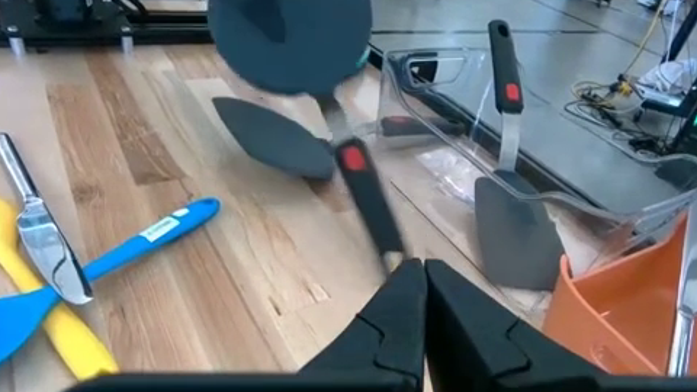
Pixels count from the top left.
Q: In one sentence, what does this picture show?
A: A black gripper reaches over a wood-patterned work surface scattered with kitchen utensils, beside a clear plastic bin and an orange container.
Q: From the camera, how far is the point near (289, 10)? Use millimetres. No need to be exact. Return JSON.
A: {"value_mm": 345}
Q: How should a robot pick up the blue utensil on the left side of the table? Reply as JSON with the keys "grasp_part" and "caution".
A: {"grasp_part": "the blue handle", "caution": "lift gently, since it crosses other utensils that could shift"}
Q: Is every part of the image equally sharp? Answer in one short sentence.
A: No, the dark utensil near the top centre looks blurred.
